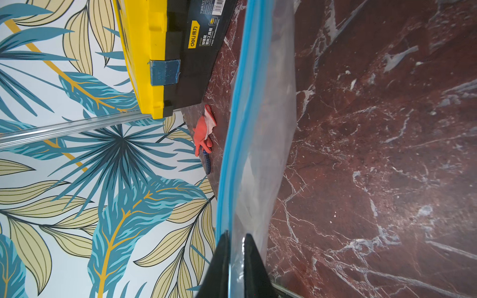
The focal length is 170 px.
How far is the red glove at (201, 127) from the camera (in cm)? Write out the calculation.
Physical size ≈ 10.0 cm
Opposite edges: (200, 117), (203, 148)
Size in the image = √((203 − 200)² + (148 − 117)²) = 31 px
Distance from the camera = focal length × physical size / size in the image = 170 × 10.0 / 31 = 54.8 cm
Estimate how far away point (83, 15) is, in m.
0.392
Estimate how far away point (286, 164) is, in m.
0.310
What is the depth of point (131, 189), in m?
0.671
